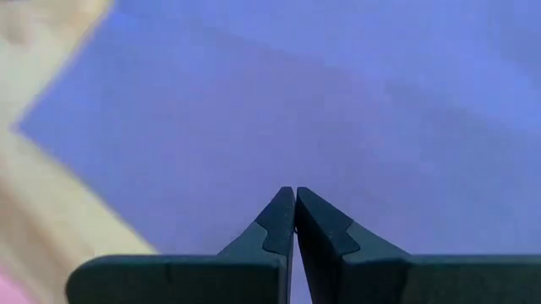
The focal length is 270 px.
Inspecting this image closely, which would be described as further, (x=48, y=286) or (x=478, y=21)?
(x=48, y=286)

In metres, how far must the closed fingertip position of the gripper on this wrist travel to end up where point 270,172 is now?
0.045

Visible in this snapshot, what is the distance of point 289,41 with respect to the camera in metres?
0.145

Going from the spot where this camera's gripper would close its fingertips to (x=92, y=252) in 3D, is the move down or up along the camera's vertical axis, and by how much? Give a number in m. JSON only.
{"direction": "down", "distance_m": 0.046}

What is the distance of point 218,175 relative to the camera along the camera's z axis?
0.516 ft

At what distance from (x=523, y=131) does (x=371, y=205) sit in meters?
0.078

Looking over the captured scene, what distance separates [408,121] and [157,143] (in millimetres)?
139

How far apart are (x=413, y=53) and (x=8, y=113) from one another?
0.251 m

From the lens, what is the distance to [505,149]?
13.0 centimetres

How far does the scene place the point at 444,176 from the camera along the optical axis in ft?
0.445

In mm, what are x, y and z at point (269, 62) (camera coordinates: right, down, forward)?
(-1, -49, 148)

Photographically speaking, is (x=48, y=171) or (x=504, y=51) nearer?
(x=504, y=51)

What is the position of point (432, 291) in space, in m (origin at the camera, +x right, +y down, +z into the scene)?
(0.021, 0.018, 0.035)

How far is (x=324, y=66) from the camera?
5.62 inches

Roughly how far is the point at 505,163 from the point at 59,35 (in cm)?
26.1

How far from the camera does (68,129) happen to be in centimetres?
17.3

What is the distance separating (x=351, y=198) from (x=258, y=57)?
91 millimetres

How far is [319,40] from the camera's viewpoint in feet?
0.467

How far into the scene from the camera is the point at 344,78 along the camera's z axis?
0.141m

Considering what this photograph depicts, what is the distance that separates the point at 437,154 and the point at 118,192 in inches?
7.18

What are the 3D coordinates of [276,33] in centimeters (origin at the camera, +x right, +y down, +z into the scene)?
(0.3, -6.4, 14.6)

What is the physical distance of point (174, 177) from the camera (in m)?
0.162

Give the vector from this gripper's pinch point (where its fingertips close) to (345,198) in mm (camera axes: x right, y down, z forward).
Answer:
(29, 6, 36)

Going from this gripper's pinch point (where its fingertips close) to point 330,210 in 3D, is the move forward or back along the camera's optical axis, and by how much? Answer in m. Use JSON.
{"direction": "back", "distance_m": 0.028}

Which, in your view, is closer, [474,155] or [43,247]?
[474,155]
